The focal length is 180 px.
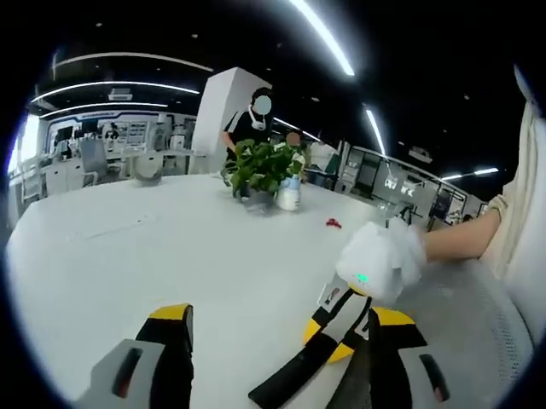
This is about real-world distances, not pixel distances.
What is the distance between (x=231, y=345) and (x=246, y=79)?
3.241 meters

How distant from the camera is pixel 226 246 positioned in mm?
426

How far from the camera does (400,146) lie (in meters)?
4.176

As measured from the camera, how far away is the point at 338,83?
2575 mm

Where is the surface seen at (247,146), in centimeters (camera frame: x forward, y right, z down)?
(74.5, -15.7, -32.3)

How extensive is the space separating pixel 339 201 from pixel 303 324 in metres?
1.141

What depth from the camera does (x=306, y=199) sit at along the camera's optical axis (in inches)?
41.94

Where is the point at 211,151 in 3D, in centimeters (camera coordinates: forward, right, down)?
(256.3, -114.6, -108.8)

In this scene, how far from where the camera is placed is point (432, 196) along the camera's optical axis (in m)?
3.819

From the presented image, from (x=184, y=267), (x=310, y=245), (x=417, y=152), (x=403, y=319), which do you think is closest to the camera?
(x=403, y=319)

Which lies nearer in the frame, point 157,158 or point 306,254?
point 306,254

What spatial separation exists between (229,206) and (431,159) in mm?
5601

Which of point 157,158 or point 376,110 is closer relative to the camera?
point 157,158

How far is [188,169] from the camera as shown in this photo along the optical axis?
2689 mm

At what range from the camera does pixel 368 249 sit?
0.489ft

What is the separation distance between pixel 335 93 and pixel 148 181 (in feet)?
12.304

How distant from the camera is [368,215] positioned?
1113mm
